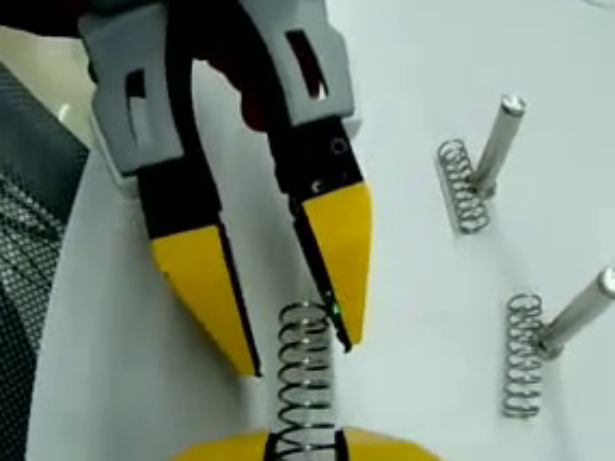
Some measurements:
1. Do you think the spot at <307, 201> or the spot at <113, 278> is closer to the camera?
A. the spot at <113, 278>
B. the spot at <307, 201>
B
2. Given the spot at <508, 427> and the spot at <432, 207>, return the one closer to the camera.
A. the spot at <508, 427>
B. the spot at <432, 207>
A
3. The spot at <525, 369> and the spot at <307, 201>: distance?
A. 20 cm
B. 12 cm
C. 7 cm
B
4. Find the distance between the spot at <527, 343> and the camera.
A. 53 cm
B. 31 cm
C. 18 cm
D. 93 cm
C
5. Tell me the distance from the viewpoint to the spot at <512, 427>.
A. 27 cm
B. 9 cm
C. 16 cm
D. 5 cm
C
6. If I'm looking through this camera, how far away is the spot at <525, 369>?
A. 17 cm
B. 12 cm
A
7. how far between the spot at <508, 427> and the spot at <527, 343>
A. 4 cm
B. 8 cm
A
